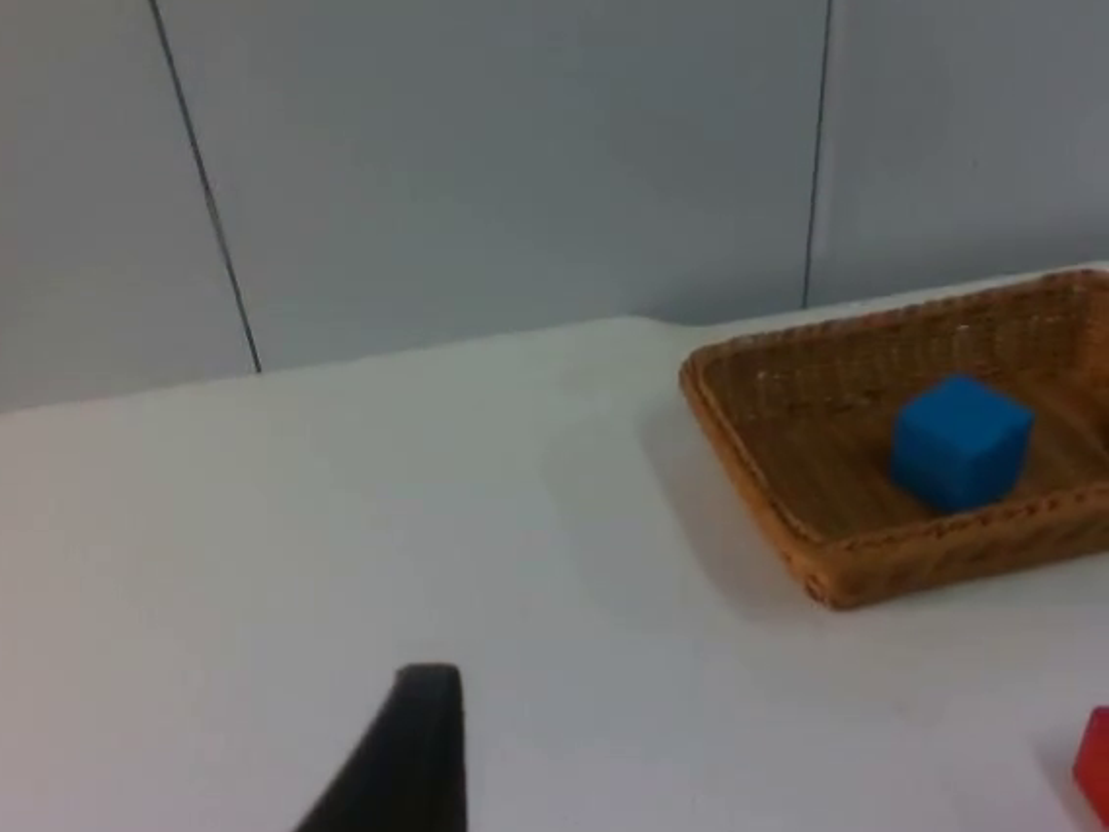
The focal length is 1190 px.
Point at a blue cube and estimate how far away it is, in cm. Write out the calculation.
Pixel: (959, 437)
Edge pixels: (901, 414), (1016, 477)
Apparent span = √((1016 − 901)² + (477 − 414)²) = 131 px
True span ≈ 7.0 cm
Distance = focal length × true span ÷ apparent span = 1190 × 7.0 ÷ 131 = 63.6 cm
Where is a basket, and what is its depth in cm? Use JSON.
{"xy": [800, 404], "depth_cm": 74.5}
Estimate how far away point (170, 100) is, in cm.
72.0
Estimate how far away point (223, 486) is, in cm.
75.1
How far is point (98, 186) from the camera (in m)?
0.75
